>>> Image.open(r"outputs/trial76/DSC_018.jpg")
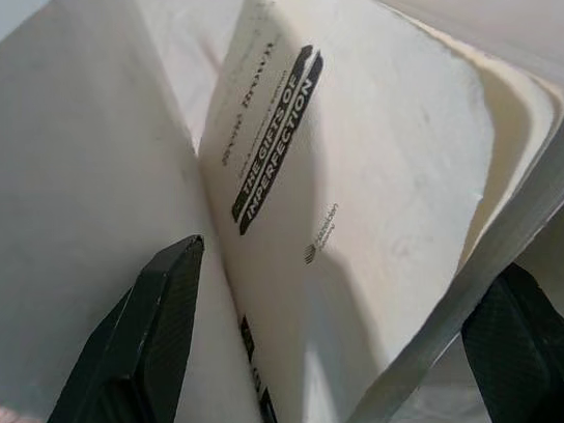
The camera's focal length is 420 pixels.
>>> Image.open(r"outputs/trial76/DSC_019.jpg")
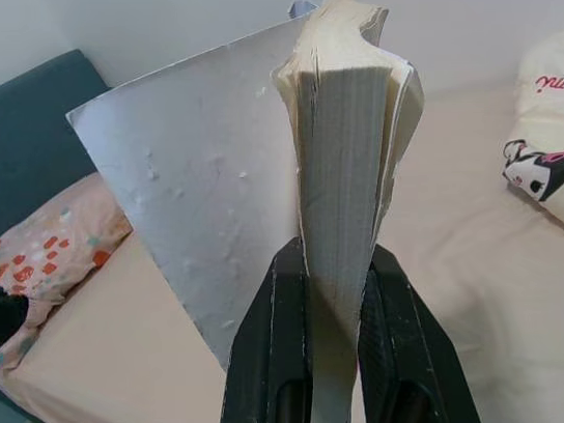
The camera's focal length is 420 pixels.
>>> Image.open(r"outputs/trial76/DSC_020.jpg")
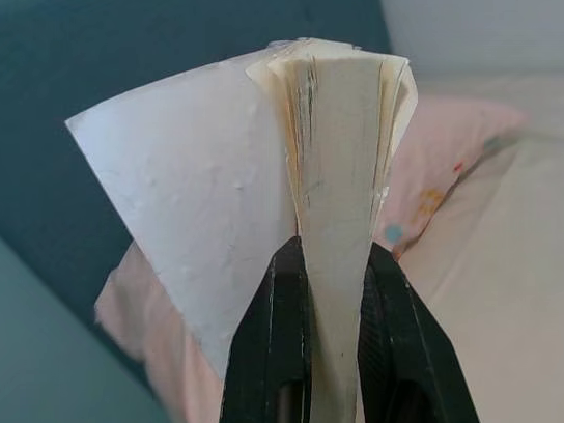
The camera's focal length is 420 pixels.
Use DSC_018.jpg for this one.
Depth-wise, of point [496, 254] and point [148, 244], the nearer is point [496, 254].
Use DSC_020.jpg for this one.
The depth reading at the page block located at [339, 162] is 7.7 cm.
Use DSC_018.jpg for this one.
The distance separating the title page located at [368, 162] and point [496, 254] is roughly 3.0 cm.
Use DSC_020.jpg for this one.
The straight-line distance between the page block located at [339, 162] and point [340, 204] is 0.8 cm.
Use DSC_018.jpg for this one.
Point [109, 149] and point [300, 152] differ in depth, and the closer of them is point [109, 149].
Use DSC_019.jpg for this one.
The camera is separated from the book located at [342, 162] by 7.4 cm.
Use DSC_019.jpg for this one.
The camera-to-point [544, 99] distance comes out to 64.0 cm.
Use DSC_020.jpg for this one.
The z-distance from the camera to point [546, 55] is 79.5 cm.
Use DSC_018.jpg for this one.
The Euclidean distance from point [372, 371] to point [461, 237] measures 3.6 cm.
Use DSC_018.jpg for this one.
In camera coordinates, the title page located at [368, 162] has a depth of 8.7 cm.
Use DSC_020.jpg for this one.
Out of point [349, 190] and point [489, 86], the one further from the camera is point [489, 86].
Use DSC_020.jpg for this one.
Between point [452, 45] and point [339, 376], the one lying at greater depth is point [452, 45].
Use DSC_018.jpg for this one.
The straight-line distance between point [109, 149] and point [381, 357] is 7.2 cm.
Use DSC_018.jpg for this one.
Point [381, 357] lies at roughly 8.5 cm from the camera.
